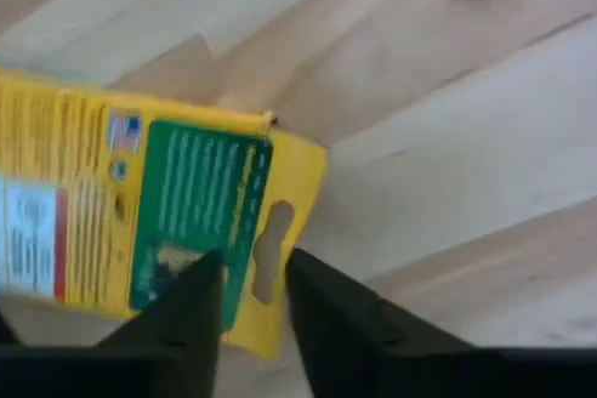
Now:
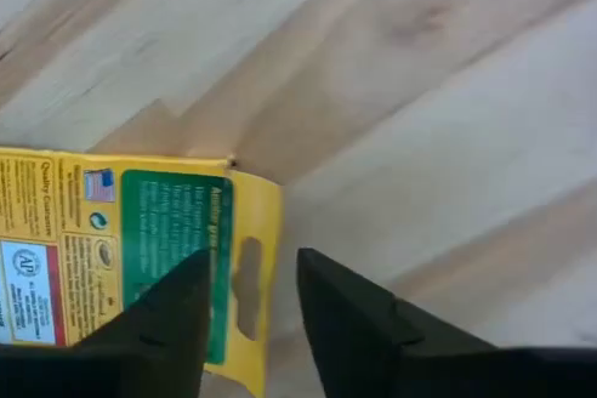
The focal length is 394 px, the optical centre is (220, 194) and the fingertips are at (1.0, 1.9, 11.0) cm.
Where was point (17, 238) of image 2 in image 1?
[24, 178]
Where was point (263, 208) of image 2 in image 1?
[301, 171]
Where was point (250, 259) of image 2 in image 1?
[278, 223]
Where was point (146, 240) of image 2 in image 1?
[167, 196]
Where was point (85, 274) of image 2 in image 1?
[96, 225]
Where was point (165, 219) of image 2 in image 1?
[192, 175]
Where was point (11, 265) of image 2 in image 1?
[15, 206]
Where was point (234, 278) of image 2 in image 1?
[257, 242]
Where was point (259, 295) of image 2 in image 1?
[279, 261]
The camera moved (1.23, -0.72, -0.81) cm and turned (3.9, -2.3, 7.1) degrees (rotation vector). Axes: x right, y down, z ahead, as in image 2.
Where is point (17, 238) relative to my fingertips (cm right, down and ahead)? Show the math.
Same point in image 1: (24, 178)
Lens distortion: small
With the camera's turn undone = (24, 178) rotated by (-3.9, 2.3, -7.1) degrees = (44, 228)
Parallax in x = 44 - 17 = 27 px
Pixels from centre = 44 - 220 = -176 px
Depth = (focal length * move right - pixels from centre * move ahead) / parallax = (394 * 1.23 - (-176) * (-0.81)) / 27 = (484.62 - 142.56) / 27 = 342.06 / 27 = 12.7 cm
Right of the camera = (x - centre x) * depth / focal length = (17 - 220) * 12.7 / 394 = -6.5 cm
Down from the camera = (y - centre y) * depth / focal length = (238 - 194) * 12.7 / 394 = 1.4 cm
Offset = (right, down, depth) - fingertips = (-6.5, 1.4, 12.7) - (1.0, 1.9, 11.0) = (-7.5, -0.5, 1.7) cm
Would closing now pinch that exact spot? no
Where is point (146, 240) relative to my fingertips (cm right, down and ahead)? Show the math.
Same point in image 1: (167, 196)
Lens distortion: small
With the camera's turn undone = (167, 196) rotated by (-3.9, 2.3, -7.1) degrees = (185, 228)
Parallax in x = 185 - 146 = 39 px
Pixels from centre = 185 - 220 = -35 px
Depth = (focal length * move right - pixels from centre * move ahead) / parallax = (394 * 1.23 - (-35) * (-0.81)) / 39 = (484.62 - 28.35) / 39 = 456.27 / 39 = 11.7 cm
Right of the camera = (x - centre x) * depth / focal length = (146 - 220) * 11.7 / 394 = -2.2 cm
Down from the camera = (y - centre y) * depth / focal length = (240 - 194) * 11.7 / 394 = 1.4 cm
Offset = (right, down, depth) - fingertips = (-2.2, 1.4, 11.7) - (1.0, 1.9, 11.0) = (-3.2, -0.5, 0.7) cm
Would closing now pinch that exact spot? maybe
